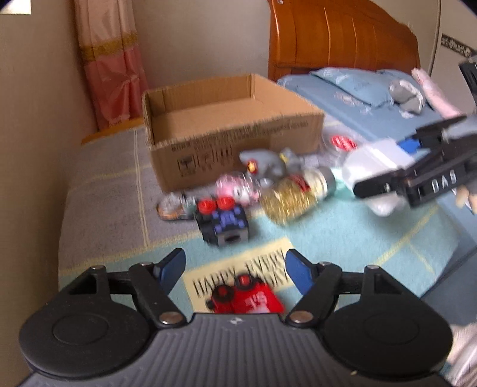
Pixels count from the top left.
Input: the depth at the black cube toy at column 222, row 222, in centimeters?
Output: 22.2 cm
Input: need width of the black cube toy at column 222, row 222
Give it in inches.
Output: 2.0 in
